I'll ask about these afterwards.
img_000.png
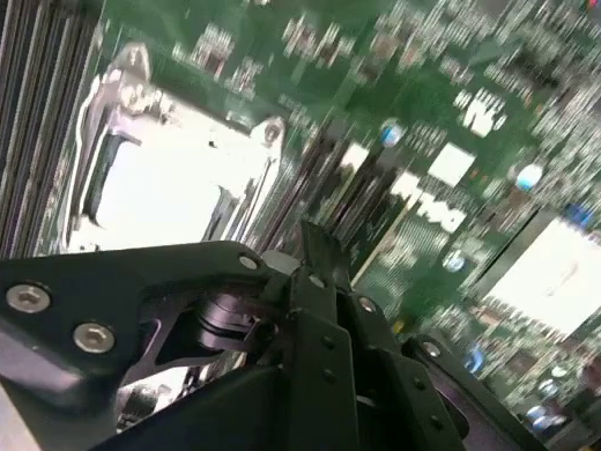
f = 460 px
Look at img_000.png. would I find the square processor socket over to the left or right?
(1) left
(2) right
(2)
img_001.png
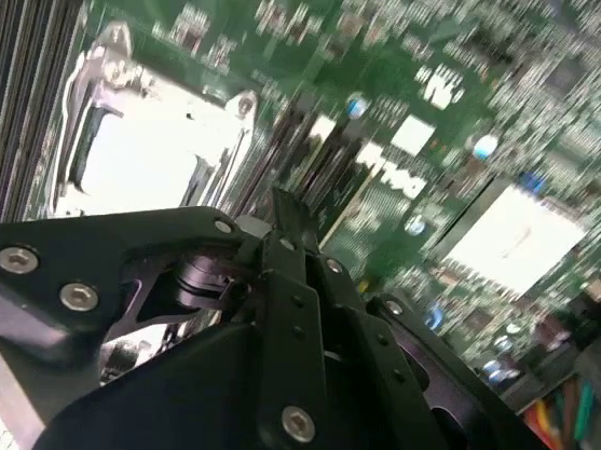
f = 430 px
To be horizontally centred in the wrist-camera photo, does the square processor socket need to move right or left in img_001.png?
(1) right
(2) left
(2)
